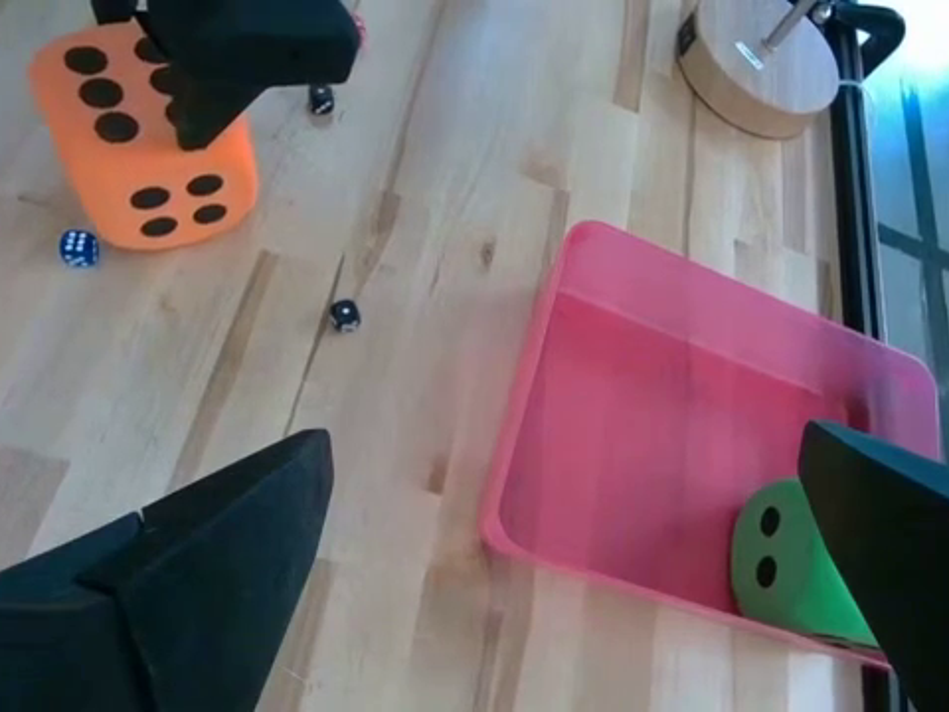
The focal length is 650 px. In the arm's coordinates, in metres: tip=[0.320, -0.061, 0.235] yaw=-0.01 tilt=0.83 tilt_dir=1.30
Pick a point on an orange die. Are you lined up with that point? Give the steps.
Orange die: at (165, 196)
Spot straight below the gripper: (406, 588)
Offset right in the image ~ -0.139 m
Offset up in the image ~ 0.172 m
Image right, in the arm's axes = (cos(yaw), sin(yaw)) = (cos(-0.01), sin(-0.01)) = (1.000, -0.010)
Image up, in the arm's axes = (-sin(yaw), cos(yaw)) = (0.010, 1.000)
Move = offset right * image right + offset up * image up = -0.139 * (1.000, -0.010) + 0.172 * (0.010, 1.000) = (-0.137, 0.173) m
New position = tip + move = (0.320, -0.061) + (-0.137, 0.173) = (0.183, 0.112) m
Distance to move = sqrt((-0.137)**2 + 0.173**2) = 0.221 m
Lined up (within 0.02 m)? 0.221 >= 0.02, so no
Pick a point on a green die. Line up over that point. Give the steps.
Green die: at (789, 586)
Spot straight below the gripper: (406, 588)
Offset right in the image ~ 0.189 m
Offset up in the image ~ 0.003 m
Image right, in the arm's axes = (cos(yaw), sin(yaw)) = (cos(-0.01), sin(-0.01)) = (1.000, -0.010)
Image up, in the arm's axes = (-sin(yaw), cos(yaw)) = (0.010, 1.000)
Move = offset right * image right + offset up * image up = 0.189 * (1.000, -0.010) + 0.003 * (0.010, 1.000) = (0.189, 0.001) m
New position = tip + move = (0.320, -0.061) + (0.189, 0.001) = (0.509, -0.060) m
Distance to move = sqrt(0.189**2 + 0.001**2) = 0.189 m
Lined up to begin with (within 0.02 m)? 0.189 >= 0.02, so no
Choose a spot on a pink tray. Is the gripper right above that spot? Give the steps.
Pink tray: at (679, 374)
Spot straight below the gripper: (406, 588)
Offset right in the image ~ 0.167 m
Offset up in the image ~ 0.138 m
Image right, in the arm's axes = (cos(yaw), sin(yaw)) = (cos(-0.01), sin(-0.01)) = (1.000, -0.010)
Image up, in the arm's axes = (-sin(yaw), cos(yaw)) = (0.010, 1.000)
Move = offset right * image right + offset up * image up = 0.167 * (1.000, -0.010) + 0.138 * (0.010, 1.000) = (0.168, 0.136) m
New position = tip + move = (0.320, -0.061) + (0.168, 0.136) = (0.488, 0.075) m
Distance to move = sqrt(0.168**2 + 0.136**2) = 0.216 m
Lined up (within 0.02 m)? 0.216 >= 0.02, so no
